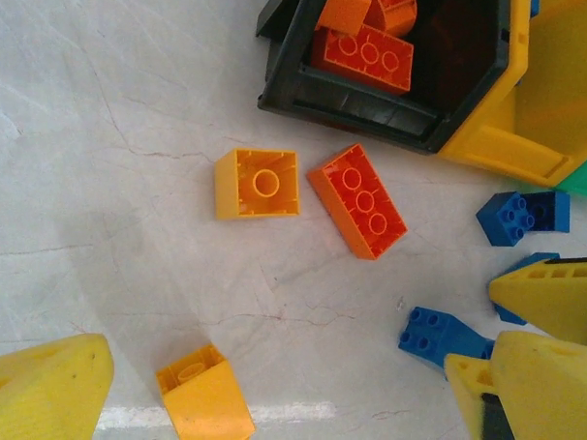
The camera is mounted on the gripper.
Nudging the blue brick at pixel (504, 218) sideways with fingers on its left side in the camera's view: away from the gripper or toward the gripper? Answer: away from the gripper
An arrow in the image starts at the blue brick at pixel (504, 218) and ends at the orange brick at pixel (352, 192). Ignoring vertical movement, which way does it point, left or right? Answer: left
